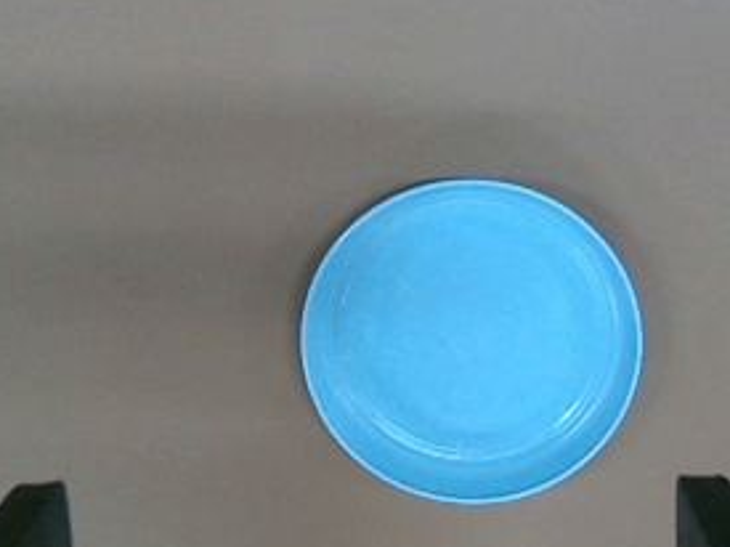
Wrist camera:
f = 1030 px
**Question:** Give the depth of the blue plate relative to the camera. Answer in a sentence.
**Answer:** The blue plate sits about 61.2 cm away.

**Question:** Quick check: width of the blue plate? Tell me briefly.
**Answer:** About 19.6 cm across.

